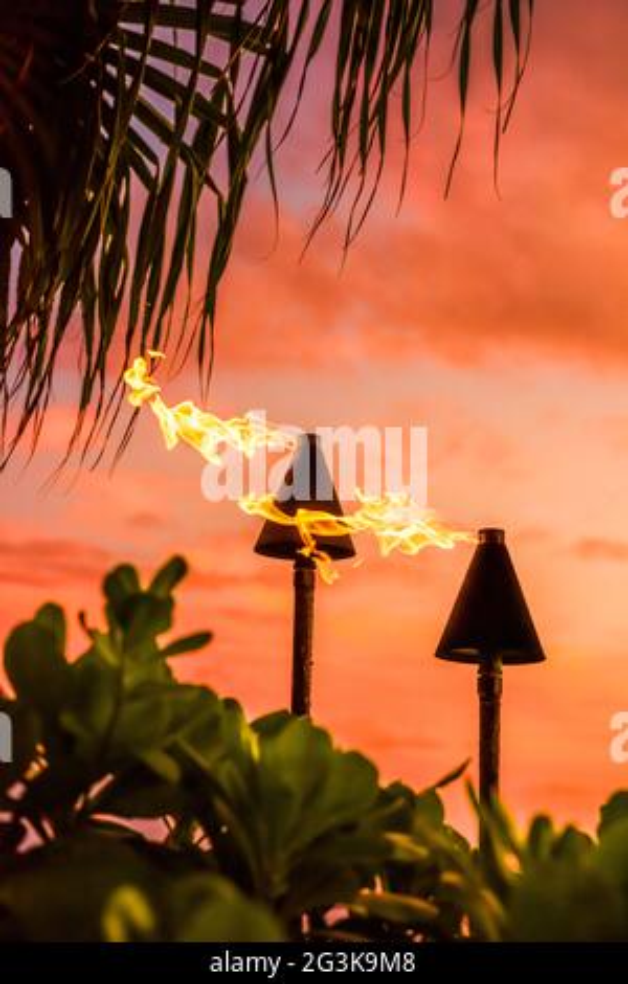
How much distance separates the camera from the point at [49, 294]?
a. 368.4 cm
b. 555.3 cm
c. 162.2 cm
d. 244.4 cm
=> a. 368.4 cm
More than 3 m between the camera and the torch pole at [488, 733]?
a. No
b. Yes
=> b. Yes
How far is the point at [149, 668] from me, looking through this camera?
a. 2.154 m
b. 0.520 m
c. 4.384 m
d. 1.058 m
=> a. 2.154 m
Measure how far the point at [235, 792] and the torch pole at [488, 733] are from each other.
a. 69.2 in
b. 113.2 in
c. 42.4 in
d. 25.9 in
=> b. 113.2 in
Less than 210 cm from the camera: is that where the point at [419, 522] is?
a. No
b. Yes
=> a. No
